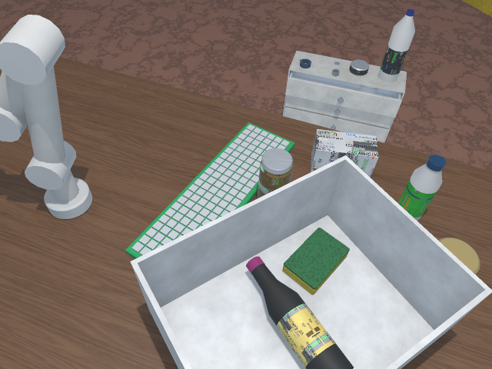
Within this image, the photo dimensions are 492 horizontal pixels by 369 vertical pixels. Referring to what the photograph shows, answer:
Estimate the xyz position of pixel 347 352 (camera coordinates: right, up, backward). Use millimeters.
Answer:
(165, -273, -650)

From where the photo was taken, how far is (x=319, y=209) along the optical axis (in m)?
0.782

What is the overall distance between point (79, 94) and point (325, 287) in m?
0.796

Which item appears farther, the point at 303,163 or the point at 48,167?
the point at 303,163

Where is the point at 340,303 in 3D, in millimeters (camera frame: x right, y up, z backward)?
(166, -209, -704)

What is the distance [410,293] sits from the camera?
69.2 cm

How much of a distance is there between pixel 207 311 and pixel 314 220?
0.914 feet

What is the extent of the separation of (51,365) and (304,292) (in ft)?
1.400

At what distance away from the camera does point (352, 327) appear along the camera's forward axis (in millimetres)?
676

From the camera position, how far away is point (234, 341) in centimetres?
65.6

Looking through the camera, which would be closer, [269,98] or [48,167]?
[48,167]

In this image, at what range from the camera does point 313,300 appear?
706 millimetres

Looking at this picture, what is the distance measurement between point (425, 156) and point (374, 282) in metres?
0.378

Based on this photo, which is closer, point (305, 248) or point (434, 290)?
point (434, 290)

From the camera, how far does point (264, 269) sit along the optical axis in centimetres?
69.3

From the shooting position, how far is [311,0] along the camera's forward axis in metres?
3.416

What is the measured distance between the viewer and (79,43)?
2.884m

